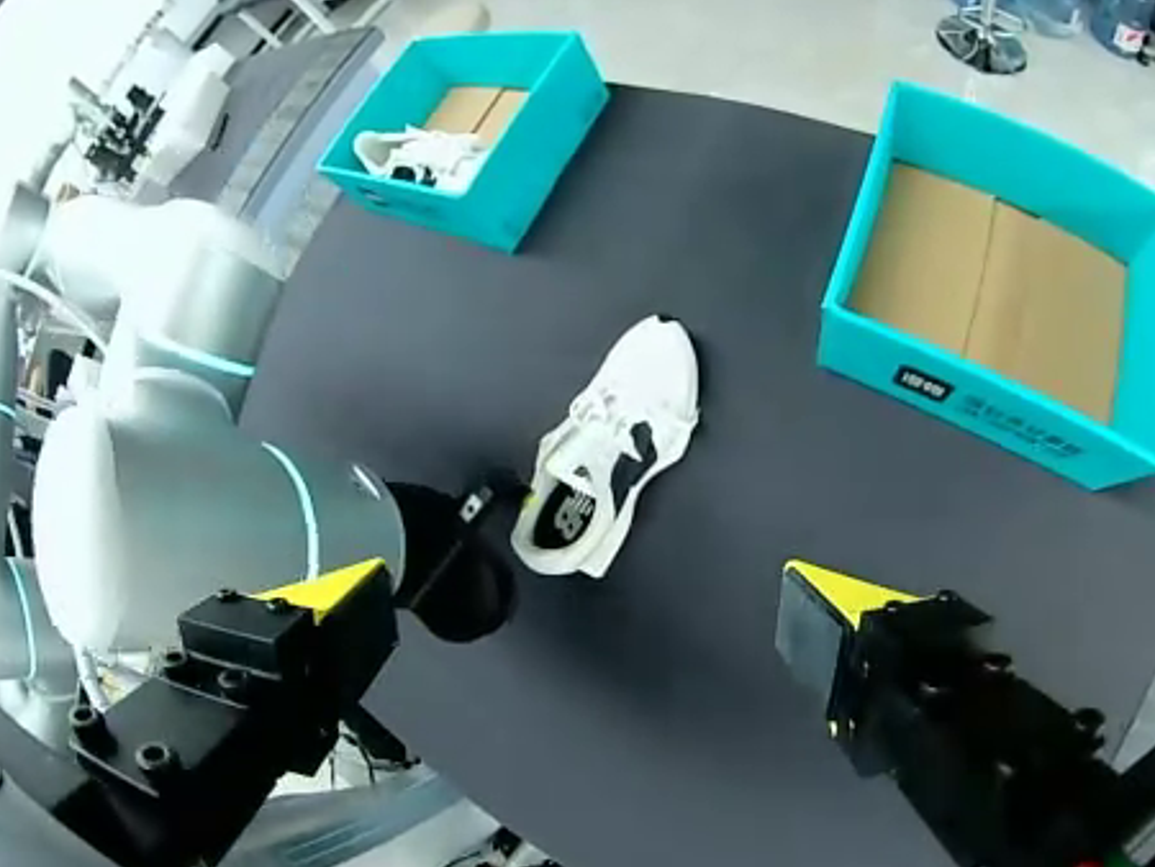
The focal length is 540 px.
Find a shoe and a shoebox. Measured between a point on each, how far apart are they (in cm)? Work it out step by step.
Shoe: pixel (627, 429), depth ~ 50.7 cm
Shoebox: pixel (512, 88), depth ~ 83.6 cm
Difference across the image ~ 57.5 cm
Depth difference = 83.6 - 50.7 = 32.9 cm
Straight-line distance = sqrt(difference across the image**2 + depth difference**2) = sqrt(57.5**2 + 32.9**2) = 66.2 cm
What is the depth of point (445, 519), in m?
0.34
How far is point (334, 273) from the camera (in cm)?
86.2
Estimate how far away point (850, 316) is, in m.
0.41
